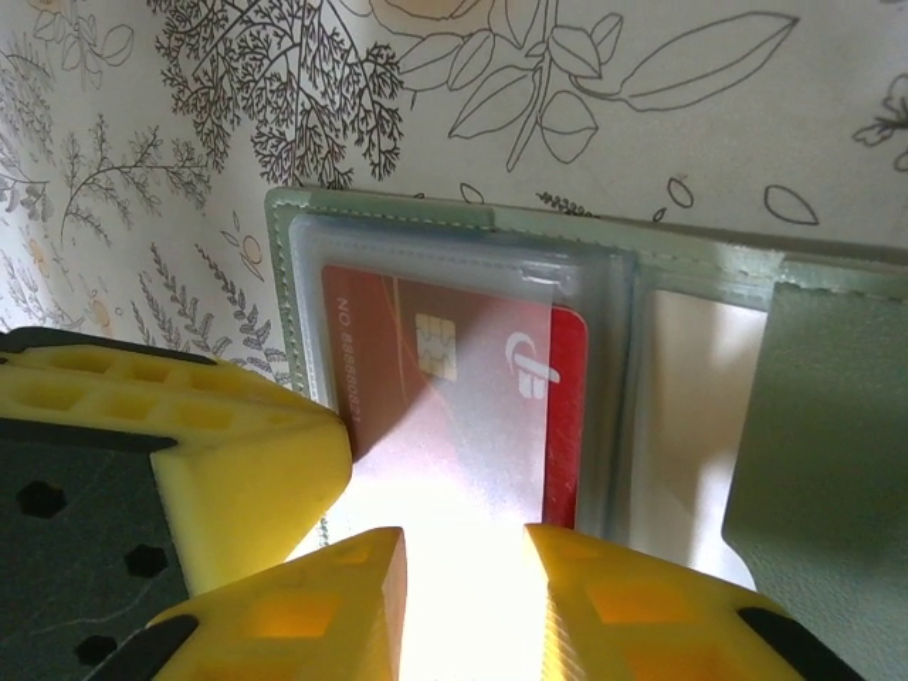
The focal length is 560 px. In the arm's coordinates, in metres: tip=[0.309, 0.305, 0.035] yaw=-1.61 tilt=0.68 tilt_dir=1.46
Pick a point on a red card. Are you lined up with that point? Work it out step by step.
Red card: at (426, 383)
Spot straight below the gripper: (496, 521)
Offset right in the picture ≈ -0.014 m
Offset up in the picture ≈ 0.023 m
Picture right, in the arm's axes = (cos(yaw), sin(yaw)) = (cos(-1.61), sin(-1.61)) = (-0.039, -0.999)
Picture up, in the arm's axes = (-sin(yaw), cos(yaw)) = (0.999, -0.039)
Move = offset right × picture right + offset up × picture up = -0.014 × (-0.039, -0.999) + 0.023 × (0.999, -0.039) = (0.024, 0.013) m
New position = tip + move = (0.309, 0.305) + (0.024, 0.013) = (0.333, 0.318) m
Length of the move = √(0.024² + 0.013²) = 0.027 m
Lined up (within 0.02 m)? 0.027 ≥ 0.02, so no
